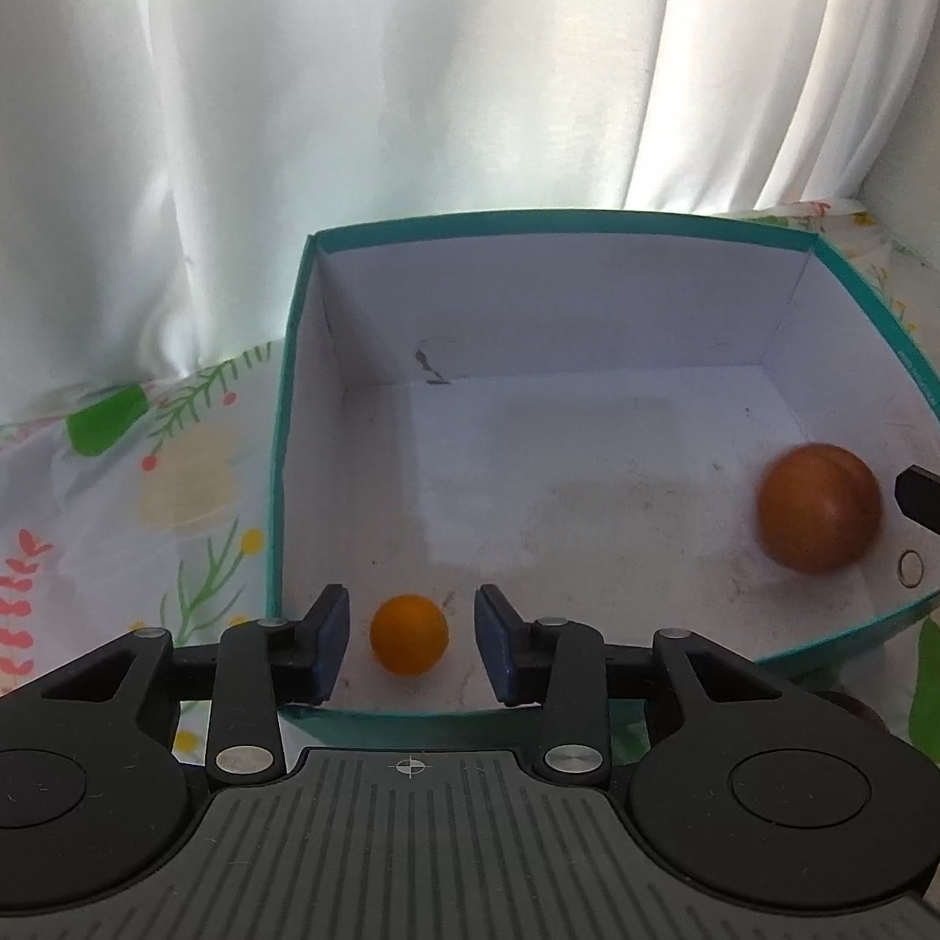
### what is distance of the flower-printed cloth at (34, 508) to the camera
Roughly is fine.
28 cm

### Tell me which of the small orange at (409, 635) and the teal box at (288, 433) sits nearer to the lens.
the teal box

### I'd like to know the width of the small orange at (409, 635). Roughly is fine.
3 cm

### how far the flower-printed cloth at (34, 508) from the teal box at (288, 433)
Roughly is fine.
21 cm

